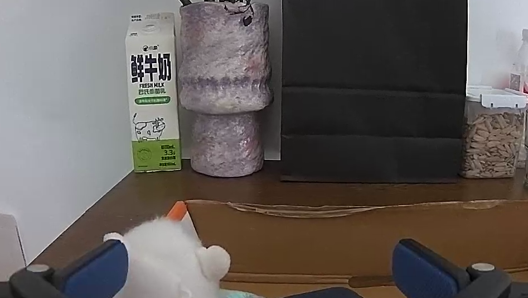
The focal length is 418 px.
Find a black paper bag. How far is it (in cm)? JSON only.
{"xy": [373, 62], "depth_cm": 53.2}
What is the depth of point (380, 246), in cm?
31.5
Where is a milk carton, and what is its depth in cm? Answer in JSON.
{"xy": [153, 96], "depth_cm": 58.6}
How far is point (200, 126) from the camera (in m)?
0.58
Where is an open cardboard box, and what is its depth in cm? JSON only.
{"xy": [371, 214], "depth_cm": 30.8}
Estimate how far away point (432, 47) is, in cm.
51.2
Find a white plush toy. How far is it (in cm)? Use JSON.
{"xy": [170, 286], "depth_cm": 15.8}
